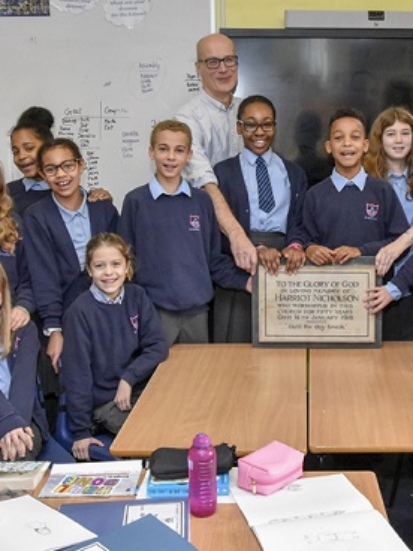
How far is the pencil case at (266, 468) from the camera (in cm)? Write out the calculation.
Edges: (237, 486), (301, 452)
Actual size ≈ 19.0 cm
Apparent size = sqrt((301 - 237)^2 + (486 - 452)^2) = 72 px
Focal length ≈ 820 px
Distance from the camera = focal length * actual size / apparent size = 820 * 19.0 / 72 = 216.4 cm
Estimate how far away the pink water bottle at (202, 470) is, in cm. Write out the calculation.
Edges: (202, 433), (202, 518)
Actual size ≈ 20.8 cm
Apparent size = 518 - 433 = 85 px
Distance from the camera = focal length * actual size / apparent size = 820 * 20.8 / 85 = 200.7 cm
